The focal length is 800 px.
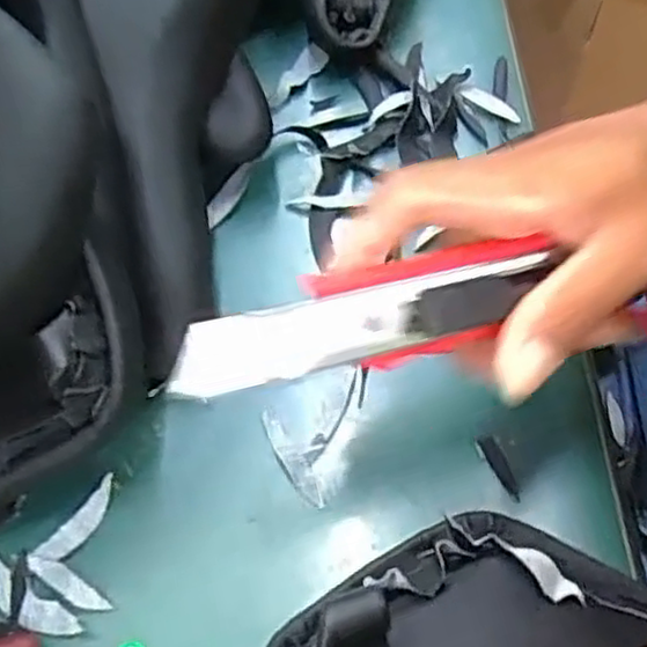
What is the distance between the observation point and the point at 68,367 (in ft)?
0.862

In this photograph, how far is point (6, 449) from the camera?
0.278m

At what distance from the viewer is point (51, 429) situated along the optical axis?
27.5 centimetres

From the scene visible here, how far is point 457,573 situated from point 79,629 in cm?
12.0

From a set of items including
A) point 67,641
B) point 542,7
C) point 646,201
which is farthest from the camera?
point 542,7

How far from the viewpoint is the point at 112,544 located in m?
0.285

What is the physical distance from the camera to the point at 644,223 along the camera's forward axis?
0.735 ft

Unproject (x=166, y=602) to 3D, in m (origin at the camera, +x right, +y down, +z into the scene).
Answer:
(-0.050, 0.090, 0.277)

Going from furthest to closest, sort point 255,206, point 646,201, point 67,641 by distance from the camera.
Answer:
point 255,206 > point 67,641 > point 646,201

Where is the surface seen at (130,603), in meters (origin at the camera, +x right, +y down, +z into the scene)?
(-0.061, 0.089, 0.276)

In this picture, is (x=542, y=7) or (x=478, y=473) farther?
(x=542, y=7)

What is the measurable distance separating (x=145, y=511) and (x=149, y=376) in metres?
0.047

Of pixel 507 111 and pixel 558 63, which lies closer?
pixel 507 111

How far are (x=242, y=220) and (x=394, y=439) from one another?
118 millimetres

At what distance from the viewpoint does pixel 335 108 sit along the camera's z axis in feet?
1.235

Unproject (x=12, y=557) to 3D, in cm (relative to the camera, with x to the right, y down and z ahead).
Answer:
(-9.9, 7.5, 28.1)

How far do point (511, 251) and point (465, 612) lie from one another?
106mm

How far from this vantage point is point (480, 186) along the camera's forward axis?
229mm

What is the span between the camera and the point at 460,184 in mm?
230

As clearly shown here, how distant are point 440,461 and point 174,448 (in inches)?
3.77

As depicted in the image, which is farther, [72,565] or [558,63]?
[558,63]

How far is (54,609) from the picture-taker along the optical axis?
27.3cm

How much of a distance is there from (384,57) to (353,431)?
0.629 feet
